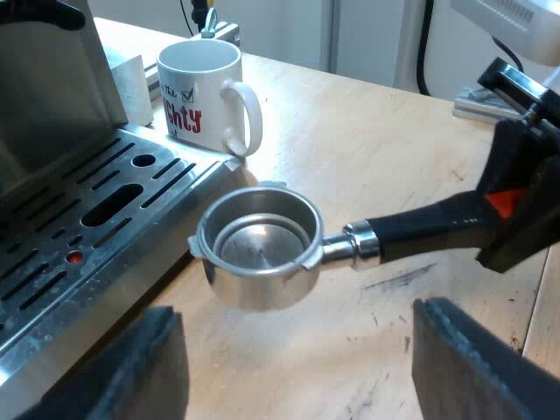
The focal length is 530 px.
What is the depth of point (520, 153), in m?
0.284
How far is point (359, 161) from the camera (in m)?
0.542
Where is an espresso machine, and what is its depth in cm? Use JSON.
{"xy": [106, 196], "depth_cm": 39.9}
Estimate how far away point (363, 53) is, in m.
1.380
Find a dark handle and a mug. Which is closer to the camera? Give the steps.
Dark handle: at (461, 220), depth ≈ 28.5 cm
Mug: at (203, 87), depth ≈ 48.9 cm
Comparison: 28.5 < 48.9
Closer to the camera: dark handle
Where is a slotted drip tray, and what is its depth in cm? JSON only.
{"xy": [65, 223], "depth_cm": 37.4}
